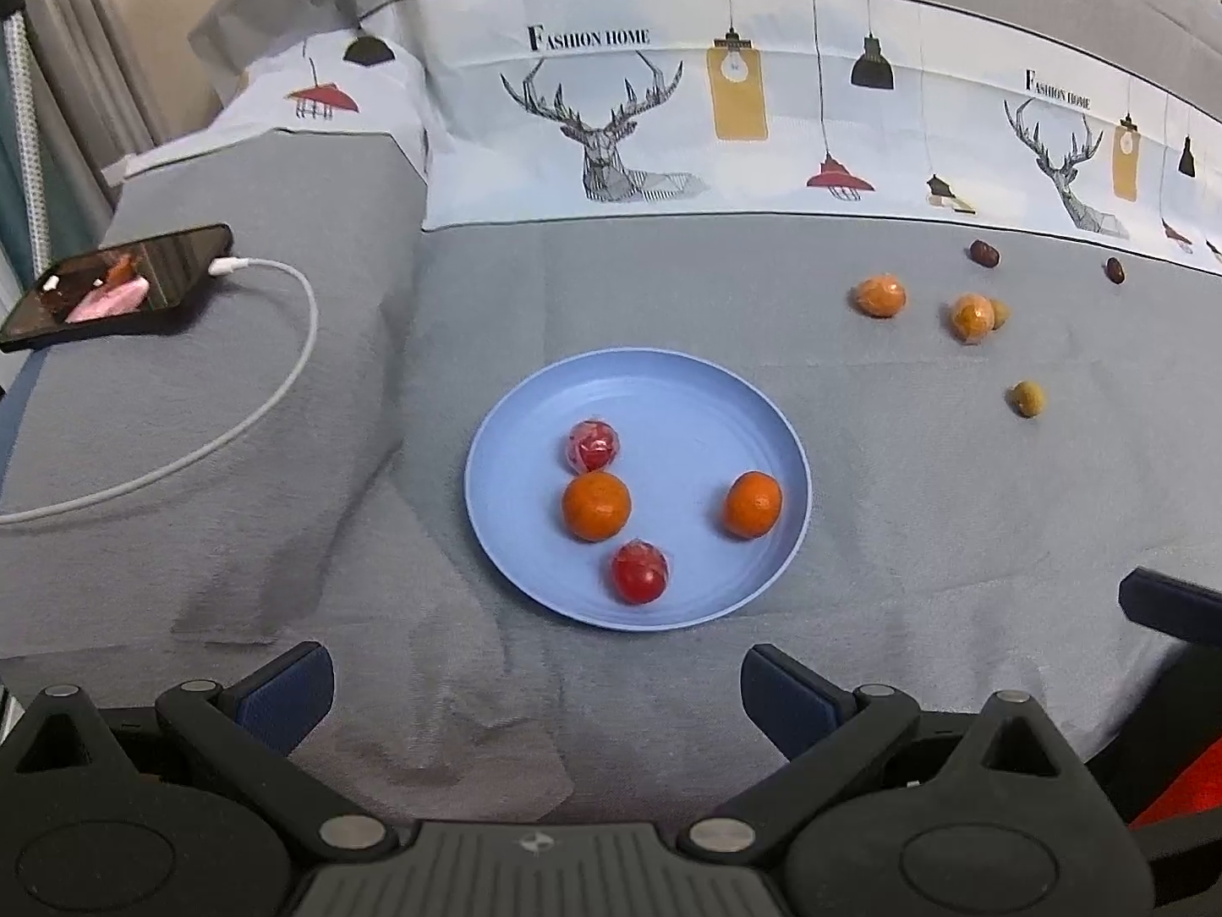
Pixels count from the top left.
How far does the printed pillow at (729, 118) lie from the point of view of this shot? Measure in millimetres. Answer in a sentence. Along the camera's viewing axis, the printed pillow at (729, 118) is 565 mm out.
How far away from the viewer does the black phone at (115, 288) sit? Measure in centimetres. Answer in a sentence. From where the picture was taken, the black phone at (115, 288) is about 27.2 cm away.
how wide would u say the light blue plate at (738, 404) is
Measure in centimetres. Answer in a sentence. The span of the light blue plate at (738, 404) from edge to edge is 19.8 cm.
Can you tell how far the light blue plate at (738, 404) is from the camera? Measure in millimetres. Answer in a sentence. The depth of the light blue plate at (738, 404) is 384 mm.
